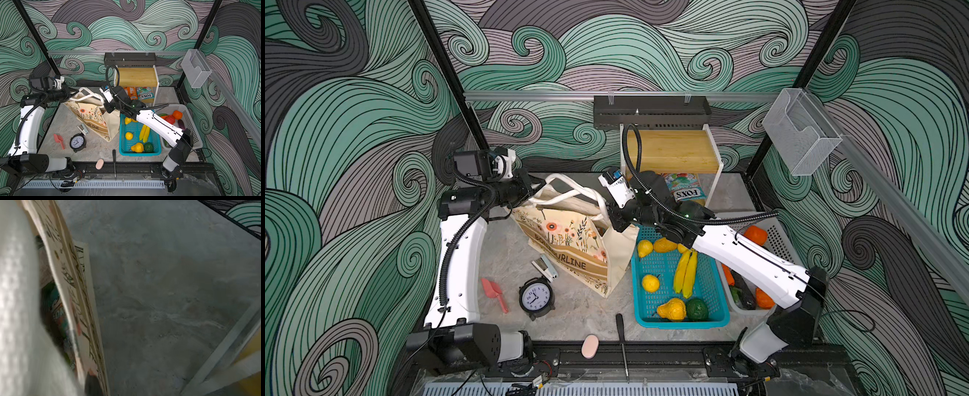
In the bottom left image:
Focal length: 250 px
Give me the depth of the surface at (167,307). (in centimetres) 47.4 cm
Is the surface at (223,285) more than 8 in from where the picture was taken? Yes
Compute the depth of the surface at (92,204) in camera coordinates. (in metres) 0.549 m
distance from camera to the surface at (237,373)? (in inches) 10.2 in
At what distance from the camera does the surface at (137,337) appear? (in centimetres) 44.6 cm
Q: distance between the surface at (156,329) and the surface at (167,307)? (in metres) 0.044 m
